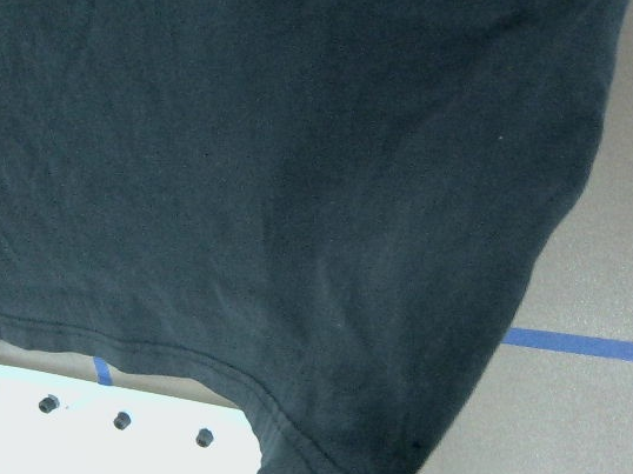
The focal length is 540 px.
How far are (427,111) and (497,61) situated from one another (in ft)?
0.11

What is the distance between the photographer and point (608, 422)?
26.4 cm

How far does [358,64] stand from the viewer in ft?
0.76

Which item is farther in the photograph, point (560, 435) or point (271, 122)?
point (560, 435)

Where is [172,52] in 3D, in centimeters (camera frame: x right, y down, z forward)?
(-6.7, -8.6, 25.5)

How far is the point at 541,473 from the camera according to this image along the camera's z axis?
0.945ft

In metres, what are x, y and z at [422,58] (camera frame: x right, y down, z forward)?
(0.044, -0.074, 0.224)

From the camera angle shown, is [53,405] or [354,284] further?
[53,405]

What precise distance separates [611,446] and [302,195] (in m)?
0.20

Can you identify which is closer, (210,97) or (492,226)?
(492,226)

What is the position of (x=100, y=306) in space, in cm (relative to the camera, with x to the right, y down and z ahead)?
(-13.2, 4.2, 33.7)

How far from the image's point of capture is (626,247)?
0.23 m

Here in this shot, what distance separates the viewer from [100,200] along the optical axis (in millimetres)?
303

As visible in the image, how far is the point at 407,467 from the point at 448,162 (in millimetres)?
124

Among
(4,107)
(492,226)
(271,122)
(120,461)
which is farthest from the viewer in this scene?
(120,461)

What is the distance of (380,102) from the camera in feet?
0.78

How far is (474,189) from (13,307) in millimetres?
305

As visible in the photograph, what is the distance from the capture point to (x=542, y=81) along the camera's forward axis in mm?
213

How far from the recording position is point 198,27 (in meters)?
0.24

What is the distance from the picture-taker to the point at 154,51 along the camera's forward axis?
25.9 centimetres

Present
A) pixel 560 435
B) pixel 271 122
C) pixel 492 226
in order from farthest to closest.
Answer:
pixel 560 435, pixel 271 122, pixel 492 226

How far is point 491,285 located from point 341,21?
12.8 centimetres

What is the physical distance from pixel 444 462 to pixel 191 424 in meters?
0.15
